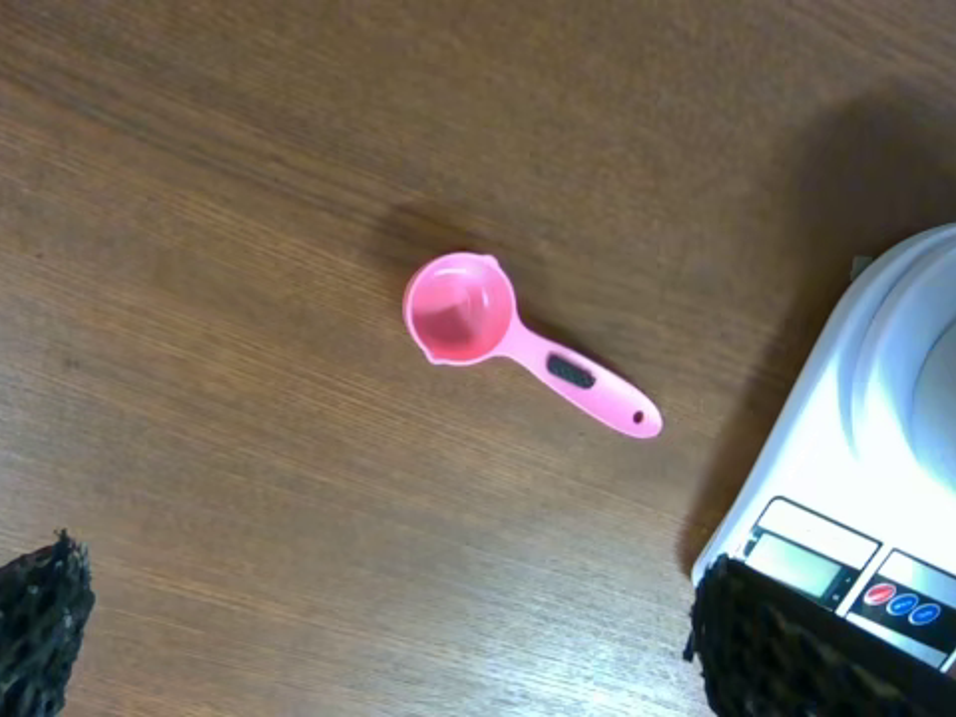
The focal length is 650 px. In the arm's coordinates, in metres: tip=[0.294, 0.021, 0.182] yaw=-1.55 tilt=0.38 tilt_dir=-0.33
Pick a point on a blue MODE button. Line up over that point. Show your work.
Blue MODE button: pixel (901, 606)
Where the gripper would land: (339, 391)
Gap right in the image: about 0.279 m
Gap up in the image: about -0.109 m
Image right, in the arm's axes = (cos(yaw), sin(yaw)) = (cos(-1.55), sin(-1.55)) = (0.021, -1.000)
Image up, in the arm's axes = (-sin(yaw), cos(yaw)) = (1.000, 0.021)
Move = gap right * image right + gap up * image up = 0.279 * (0.021, -1.000) + (-0.109) * (1.000, 0.021) = (-0.103, -0.281) m
New position = tip + move = (0.294, 0.021) + (-0.103, -0.281) = (0.191, -0.260) m
Distance to move = sqrt((-0.103)^2 + (-0.281)^2) = 0.299 m
Already lined up (within 0.02 m)? 0.299 >= 0.02, so no
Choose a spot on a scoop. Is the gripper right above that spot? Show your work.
Scoop: pixel (467, 327)
Where the gripper would land: (339, 391)
Gap right in the image: about 0.054 m
Gap up in the image: about 0.029 m
Image right, in the arm's axes = (cos(yaw), sin(yaw)) = (cos(-1.55), sin(-1.55)) = (0.021, -1.000)
Image up, in the arm's axes = (-sin(yaw), cos(yaw)) = (1.000, 0.021)
Move = gap right * image right + gap up * image up = 0.054 * (0.021, -1.000) + 0.029 * (1.000, 0.021) = (0.030, -0.053) m
New position = tip + move = (0.294, 0.021) + (0.030, -0.053) = (0.324, -0.032) m
Distance to move = sqrt(0.030^2 + (-0.053)^2) = 0.061 m
Lined up (within 0.02 m)? 0.061 >= 0.02, so no
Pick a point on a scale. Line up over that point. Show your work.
Scale: pixel (847, 524)
Where the gripper would land: (339, 391)
Gap right in the image: about 0.240 m
Gap up in the image: about -0.063 m
Image right, in the arm's axes = (cos(yaw), sin(yaw)) = (cos(-1.55), sin(-1.55)) = (0.021, -1.000)
Image up, in the arm's axes = (-sin(yaw), cos(yaw)) = (1.000, 0.021)
Move = gap right * image right + gap up * image up = 0.240 * (0.021, -1.000) + (-0.063) * (1.000, 0.021) = (-0.058, -0.241) m
New position = tip + move = (0.294, 0.021) + (-0.058, -0.241) = (0.236, -0.220) m
Distance to move = sqrt((-0.058)^2 + (-0.241)^2) = 0.248 m
Already lined up (within 0.02 m)? 0.248 >= 0.02, so no
